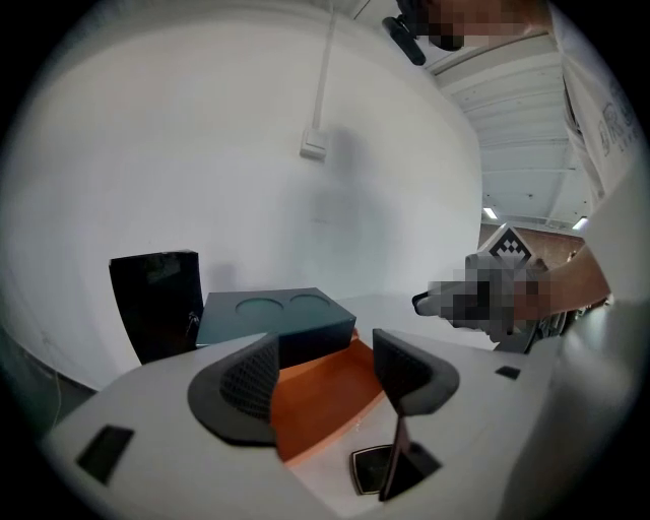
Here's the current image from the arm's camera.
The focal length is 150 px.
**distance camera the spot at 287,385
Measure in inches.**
about 8.9 inches

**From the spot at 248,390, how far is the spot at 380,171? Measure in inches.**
about 29.6 inches

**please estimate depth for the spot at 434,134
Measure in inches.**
about 28.2 inches

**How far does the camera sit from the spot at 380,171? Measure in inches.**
about 23.4 inches

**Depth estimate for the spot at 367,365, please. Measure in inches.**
about 11.1 inches

